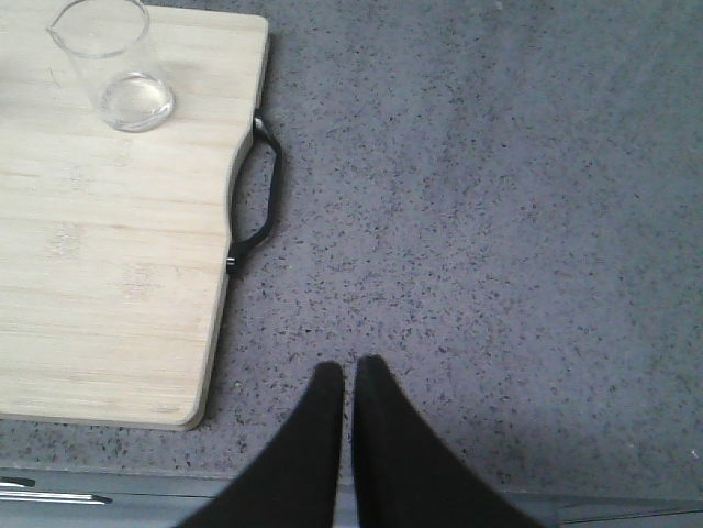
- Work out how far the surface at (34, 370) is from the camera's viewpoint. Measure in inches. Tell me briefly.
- Estimated at 10 in.
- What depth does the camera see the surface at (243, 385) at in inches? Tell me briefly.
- About 11 in.
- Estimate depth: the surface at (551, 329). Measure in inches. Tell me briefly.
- 12 in from the camera.
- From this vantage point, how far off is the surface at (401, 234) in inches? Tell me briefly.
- 13 in from the camera.
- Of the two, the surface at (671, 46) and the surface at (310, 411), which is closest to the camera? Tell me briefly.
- The surface at (310, 411) is nearer.
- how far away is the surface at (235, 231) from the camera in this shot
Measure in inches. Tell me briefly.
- It's 12 in away.
